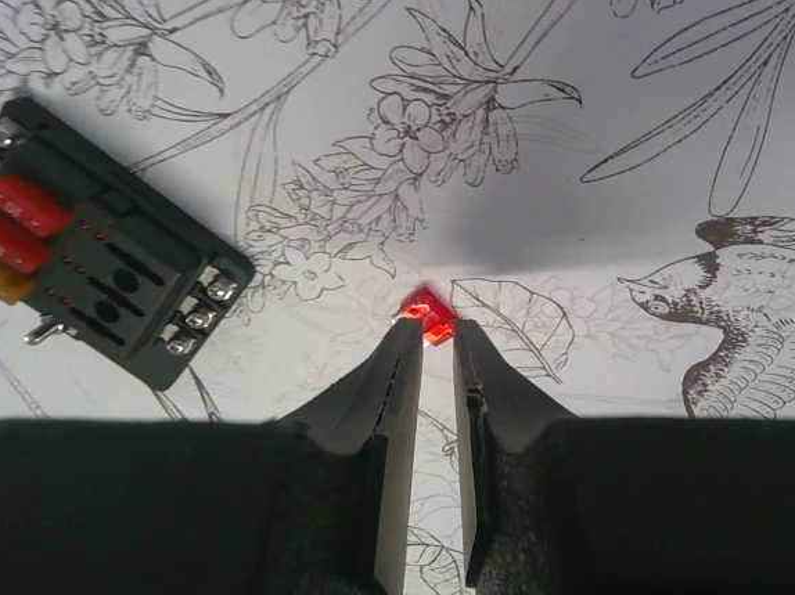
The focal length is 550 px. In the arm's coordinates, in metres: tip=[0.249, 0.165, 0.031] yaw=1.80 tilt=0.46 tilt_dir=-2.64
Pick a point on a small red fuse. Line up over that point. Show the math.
Small red fuse: pixel (22, 201)
Spot straight below the gripper: (437, 290)
Gap right in the image ~ -0.107 m
Gap up in the image ~ 0.035 m
Image right, in the arm's axes = (cos(yaw), sin(yaw)) = (cos(1.80), sin(1.80)) = (-0.227, 0.974)
Image up, in the arm's axes = (-sin(yaw), cos(yaw)) = (-0.974, -0.227)
Move = gap right * image right + gap up * image up = -0.107 * (-0.227, 0.974) + 0.035 * (-0.974, -0.227) = (-0.010, -0.112) m
New position = tip + move = (0.249, 0.165) + (-0.010, -0.112) = (0.239, 0.053) m
Distance to move = sqrt((-0.010)**2 + (-0.112)**2) = 0.112 m
Lined up to begin with (within 0.02 m)? 0.112 >= 0.02, so no
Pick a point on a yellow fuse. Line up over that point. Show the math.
Yellow fuse: pixel (14, 284)
Spot straight below the gripper: (437, 290)
Gap right in the image ~ -0.121 m
Gap up in the image ~ 0.009 m
Image right, in the arm's axes = (cos(yaw), sin(yaw)) = (cos(1.80), sin(1.80)) = (-0.227, 0.974)
Image up, in the arm's axes = (-sin(yaw), cos(yaw)) = (-0.974, -0.227)
Move = gap right * image right + gap up * image up = -0.121 * (-0.227, 0.974) + 0.009 * (-0.974, -0.227) = (0.019, -0.120) m
New position = tip + move = (0.249, 0.165) + (0.019, -0.120) = (0.268, 0.045) m
Distance to move = sqrt(0.019**2 + (-0.120)**2) = 0.121 m
Lined up to begin with (within 0.02 m)? 0.121 >= 0.02, so no
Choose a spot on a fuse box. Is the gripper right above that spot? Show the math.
Fuse box: pixel (118, 270)
Spot straight below the gripper: (437, 290)
Gap right in the image ~ -0.092 m
Gap up in the image ~ 0.012 m
Image right, in the arm's axes = (cos(yaw), sin(yaw)) = (cos(1.80), sin(1.80)) = (-0.227, 0.974)
Image up, in the arm's axes = (-sin(yaw), cos(yaw)) = (-0.974, -0.227)
Move = gap right * image right + gap up * image up = -0.092 * (-0.227, 0.974) + 0.012 * (-0.974, -0.227) = (0.009, -0.092) m
New position = tip + move = (0.249, 0.165) + (0.009, -0.092) = (0.258, 0.073) m
Distance to move = sqrt(0.009**2 + (-0.092)**2) = 0.092 m
Lined up (within 0.02 m)? 0.092 >= 0.02, so no
